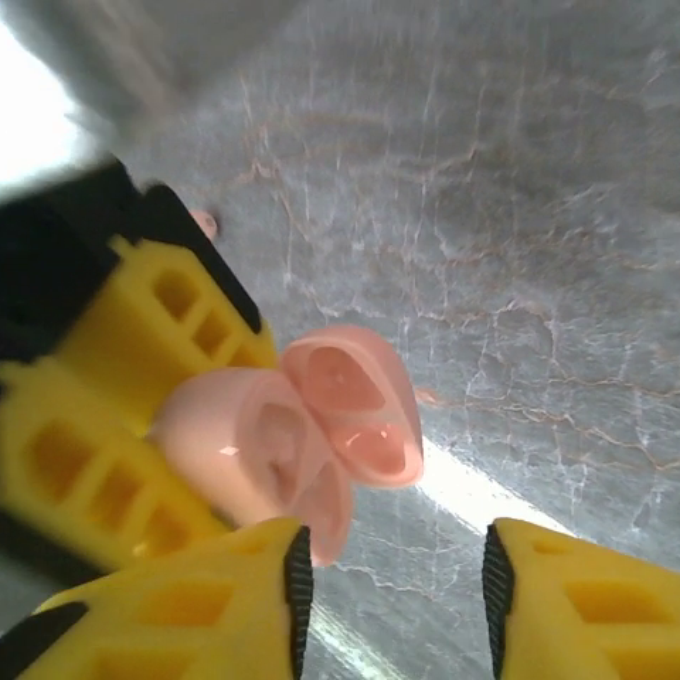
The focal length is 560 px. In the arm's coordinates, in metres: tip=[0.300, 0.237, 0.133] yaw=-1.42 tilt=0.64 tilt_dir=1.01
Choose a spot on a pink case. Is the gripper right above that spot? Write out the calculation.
Pink case: pixel (268, 442)
Spot straight below the gripper: (563, 418)
Offset right in the image ≈ -0.022 m
Offset up in the image ≈ 0.016 m, after correcting for the viewing angle (in raw pixels, the point is below the landing spot)
Image right, in the arm's axes = (cos(yaw), sin(yaw)) = (cos(-1.42), sin(-1.42)) = (0.150, -0.989)
Image up, in the arm's axes = (-sin(yaw), cos(yaw)) = (0.989, 0.150)
Move = offset right × image right + offset up × image up = -0.022 × (0.150, -0.989) + 0.016 × (0.989, 0.150) = (0.013, 0.024) m
Target = tip + move = (0.300, 0.237) + (0.013, 0.024) = (0.313, 0.261) m
Length of the move = √(0.013² + 0.024²) = 0.027 m
Lined up (within 0.02 m)? 0.027 ≥ 0.02, so no
